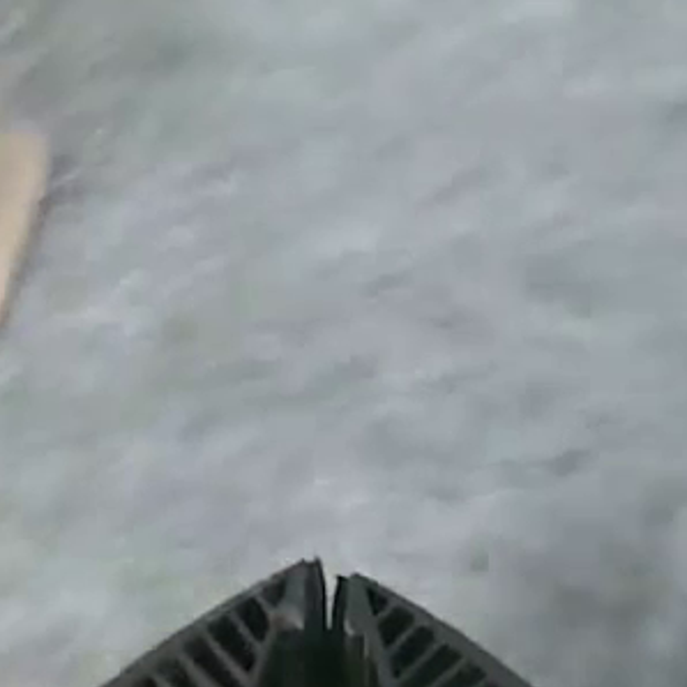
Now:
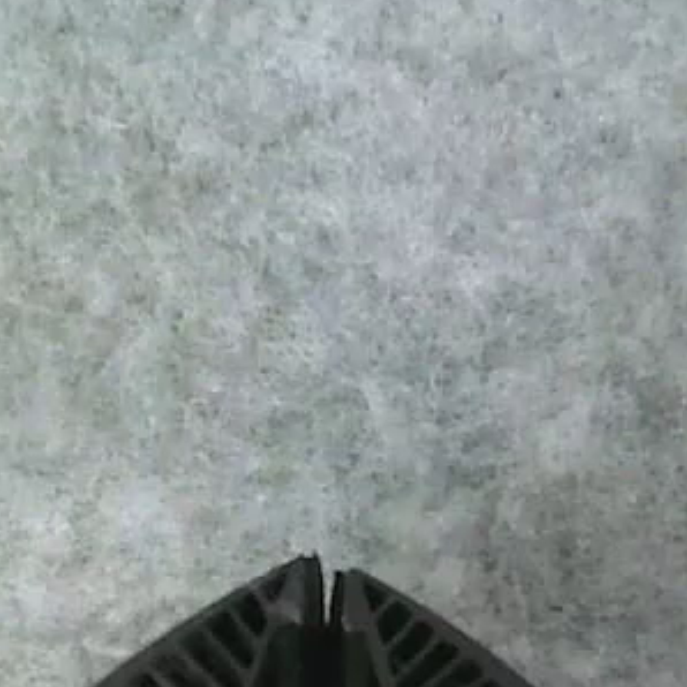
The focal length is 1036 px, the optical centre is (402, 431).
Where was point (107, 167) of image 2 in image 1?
hidden
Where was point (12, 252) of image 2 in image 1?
out of view
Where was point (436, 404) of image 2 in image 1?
out of view
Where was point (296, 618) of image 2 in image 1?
on the gripper
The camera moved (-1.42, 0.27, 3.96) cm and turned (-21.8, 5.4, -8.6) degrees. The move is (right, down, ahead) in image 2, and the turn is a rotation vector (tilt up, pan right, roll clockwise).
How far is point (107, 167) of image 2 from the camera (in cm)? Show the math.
In image 1: hidden, so can't triangulate
Estimated depth ≈ 14.7 cm
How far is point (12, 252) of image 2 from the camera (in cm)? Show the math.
In image 1: out of view, so can't triangulate
Estimated depth ≈ 14.7 cm
